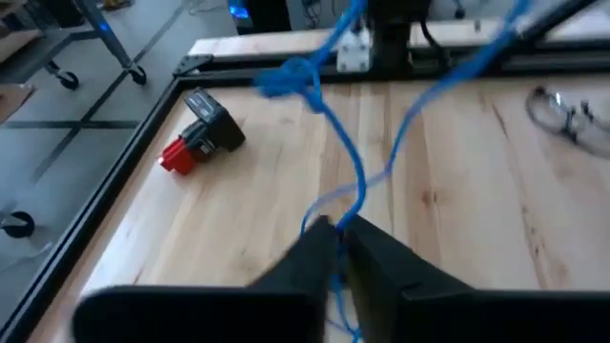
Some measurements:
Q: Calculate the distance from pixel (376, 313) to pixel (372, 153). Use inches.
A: about 13.4 inches
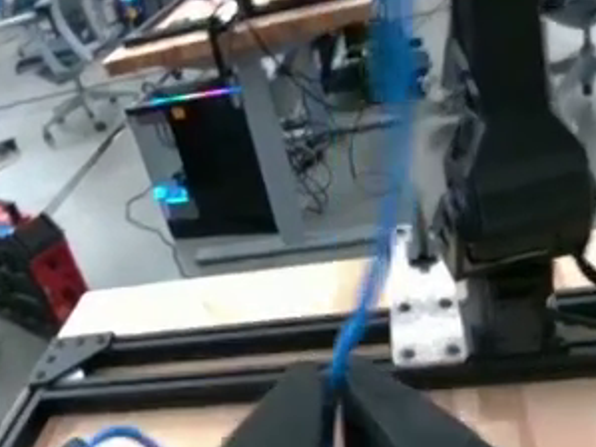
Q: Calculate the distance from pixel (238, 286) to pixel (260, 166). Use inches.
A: about 60.4 inches
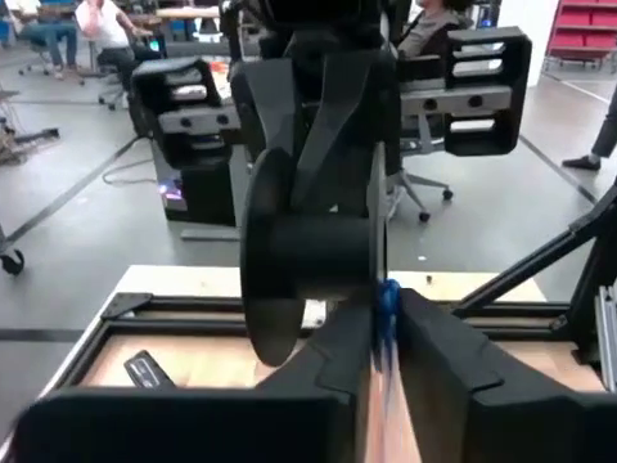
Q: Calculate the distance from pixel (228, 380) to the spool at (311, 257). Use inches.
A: about 20.2 inches
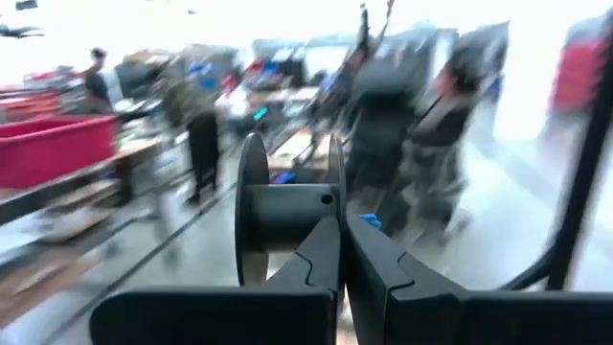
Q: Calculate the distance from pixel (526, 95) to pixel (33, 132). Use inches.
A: about 213.0 inches
